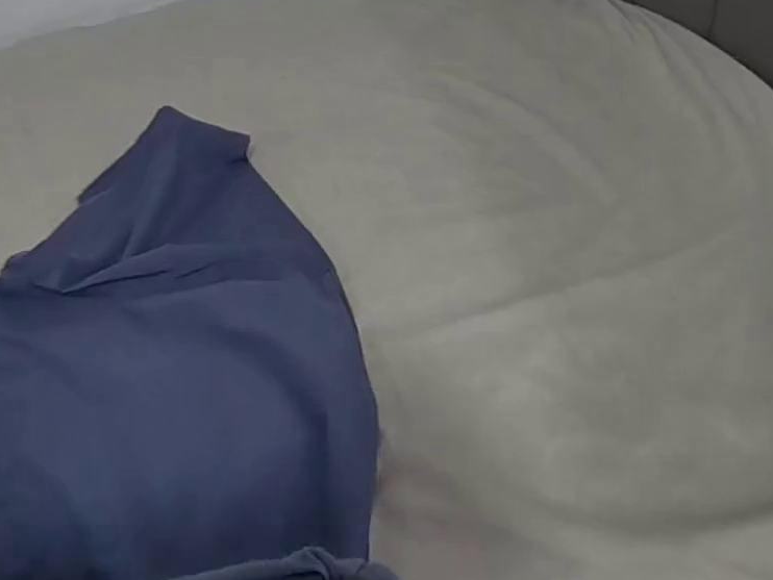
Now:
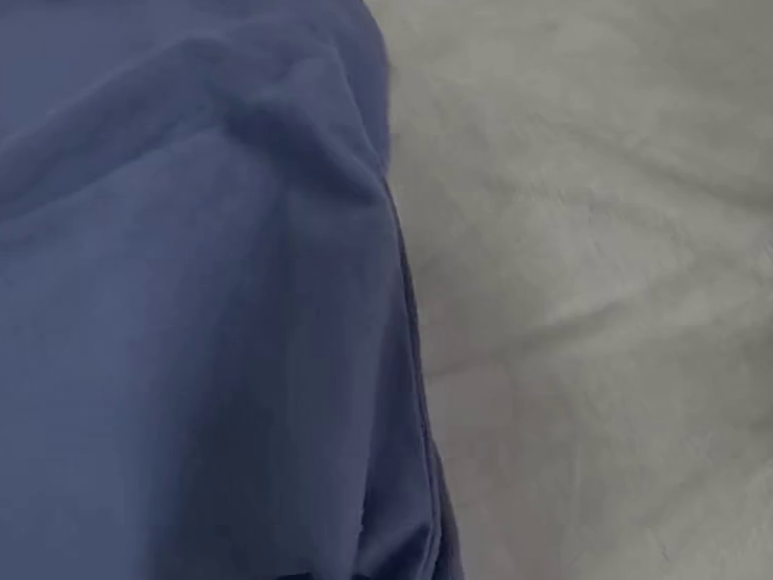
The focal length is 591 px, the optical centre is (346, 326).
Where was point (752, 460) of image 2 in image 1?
out of view
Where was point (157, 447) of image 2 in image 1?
out of view
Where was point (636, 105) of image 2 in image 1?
[543, 451]
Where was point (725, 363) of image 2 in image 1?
out of view
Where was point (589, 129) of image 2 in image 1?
[507, 474]
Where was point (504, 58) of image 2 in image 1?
[458, 418]
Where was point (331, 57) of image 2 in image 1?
[343, 432]
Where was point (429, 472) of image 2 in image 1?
out of view
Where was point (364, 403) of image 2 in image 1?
out of view
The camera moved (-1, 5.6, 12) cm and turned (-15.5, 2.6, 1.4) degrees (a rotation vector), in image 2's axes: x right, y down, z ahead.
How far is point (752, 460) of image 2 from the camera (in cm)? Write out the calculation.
In image 1: out of view, so can't triangulate
Estimated depth ≈ 13.0 cm
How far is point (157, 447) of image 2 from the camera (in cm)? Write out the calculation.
In image 1: out of view, so can't triangulate
Estimated depth ≈ 13.9 cm
